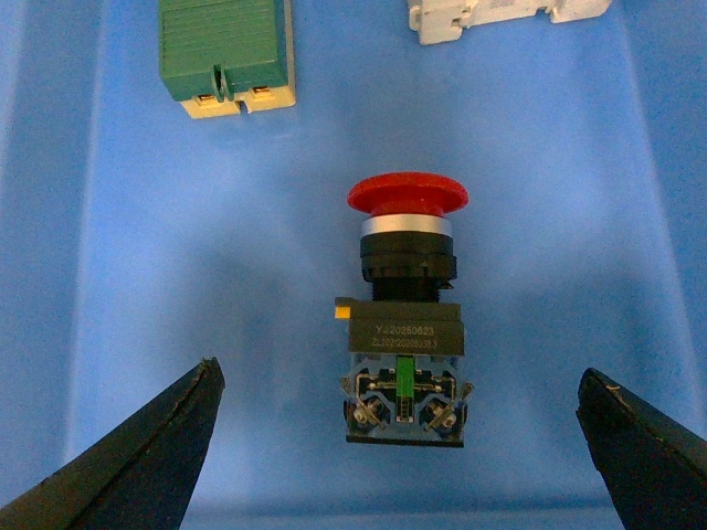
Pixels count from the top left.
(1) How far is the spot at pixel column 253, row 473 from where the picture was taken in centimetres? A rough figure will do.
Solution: The spot at pixel column 253, row 473 sits about 15 centimetres away.
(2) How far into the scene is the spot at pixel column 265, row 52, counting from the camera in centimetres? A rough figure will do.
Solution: It's 15 centimetres away.
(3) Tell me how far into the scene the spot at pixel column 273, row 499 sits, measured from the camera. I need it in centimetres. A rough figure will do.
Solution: Roughly 15 centimetres from the viewpoint.
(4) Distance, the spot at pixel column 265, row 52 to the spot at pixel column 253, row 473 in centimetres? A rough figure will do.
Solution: Just about 14 centimetres.
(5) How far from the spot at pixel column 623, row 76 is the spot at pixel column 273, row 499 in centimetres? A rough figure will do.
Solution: It comes to 20 centimetres.
